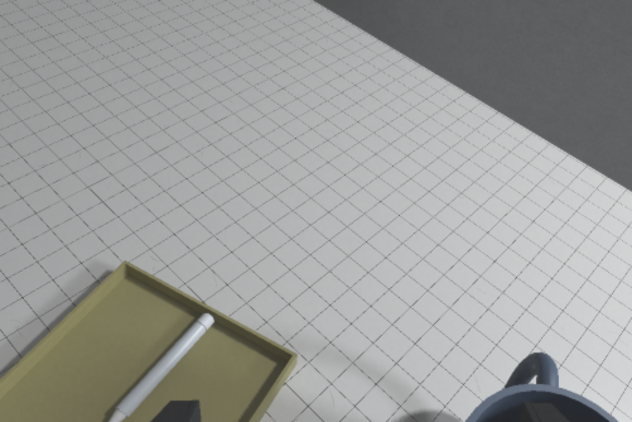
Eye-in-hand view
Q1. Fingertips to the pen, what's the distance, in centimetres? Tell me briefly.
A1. Something like 19.8 centimeters.

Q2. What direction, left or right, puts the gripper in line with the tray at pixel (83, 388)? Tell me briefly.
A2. Hmm, left.

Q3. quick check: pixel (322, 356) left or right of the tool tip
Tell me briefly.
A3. left

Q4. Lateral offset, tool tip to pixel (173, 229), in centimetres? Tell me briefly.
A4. 13.1 centimeters to the left.

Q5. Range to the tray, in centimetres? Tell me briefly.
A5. Close to 29.9 centimeters.

